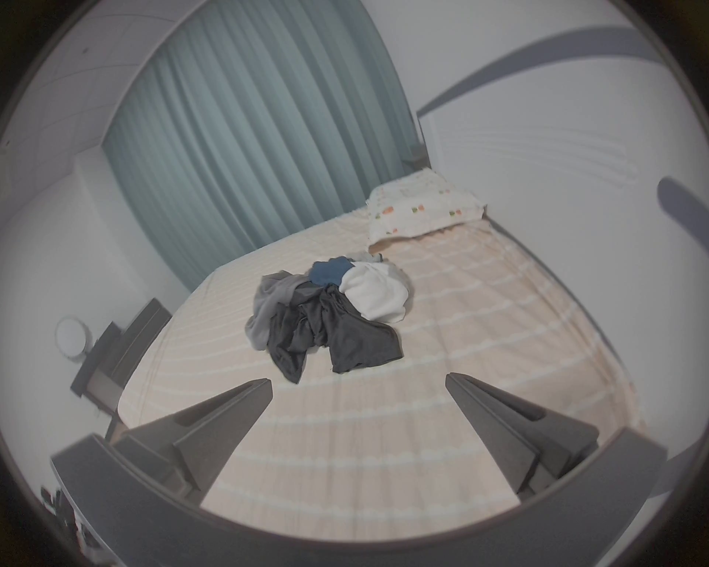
depth reading for point (510, 154): 30.5 centimeters
point (510, 154) distance from point (392, 289): 42.0 centimeters
measured depth of point (232, 374): 46.0 centimeters
nearest pick (point (392, 289), point (477, 192)): Point (392, 289)
point (287, 370) observed depth: 40.7 centimeters
